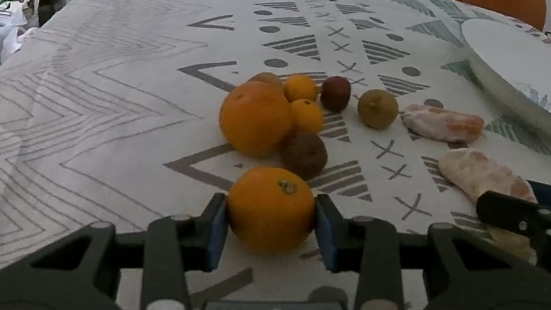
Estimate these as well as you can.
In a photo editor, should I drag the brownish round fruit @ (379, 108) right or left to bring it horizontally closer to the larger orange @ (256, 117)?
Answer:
Left.
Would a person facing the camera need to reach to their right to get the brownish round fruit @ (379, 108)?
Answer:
No.
